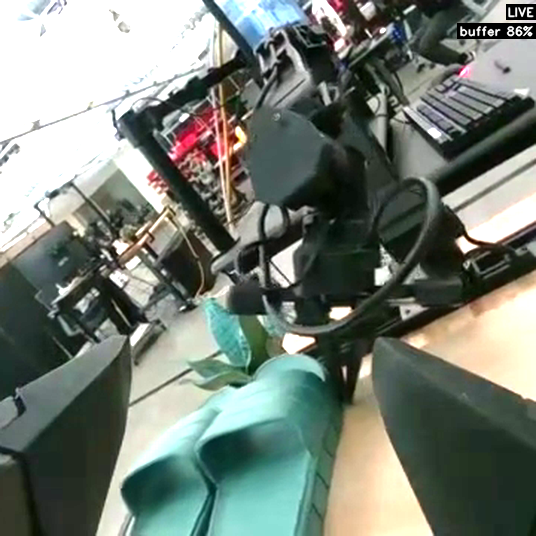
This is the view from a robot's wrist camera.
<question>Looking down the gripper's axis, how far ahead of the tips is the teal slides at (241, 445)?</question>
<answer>Approx. 24.5 centimetres.</answer>
